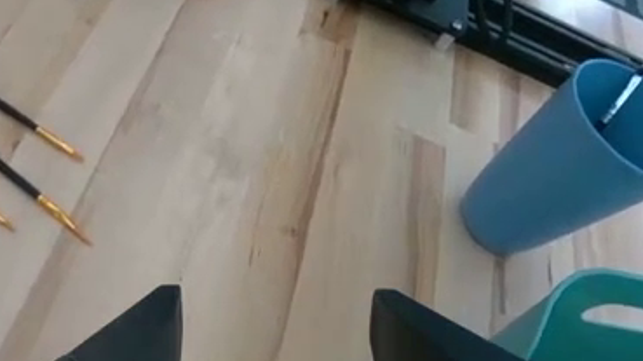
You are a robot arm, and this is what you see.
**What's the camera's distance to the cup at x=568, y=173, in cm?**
34.5cm

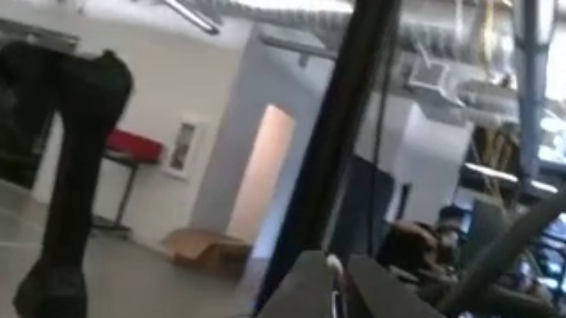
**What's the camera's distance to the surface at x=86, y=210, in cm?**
65.9cm

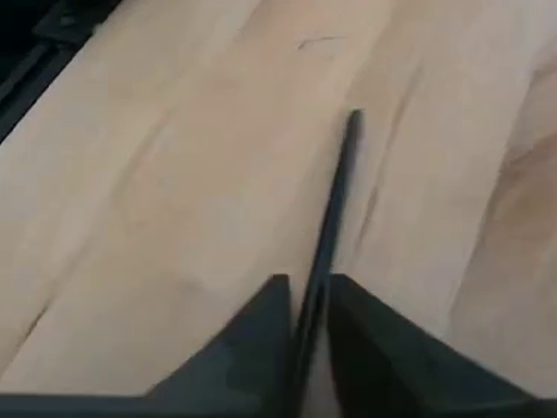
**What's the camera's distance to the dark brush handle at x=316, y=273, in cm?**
9.2cm

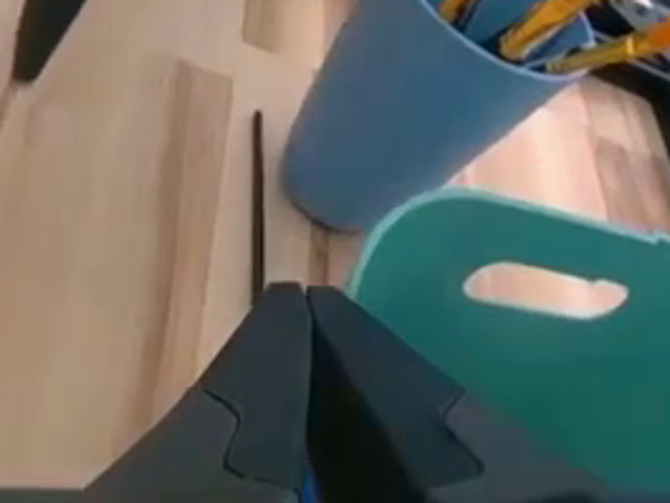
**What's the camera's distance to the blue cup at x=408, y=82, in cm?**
29.4cm

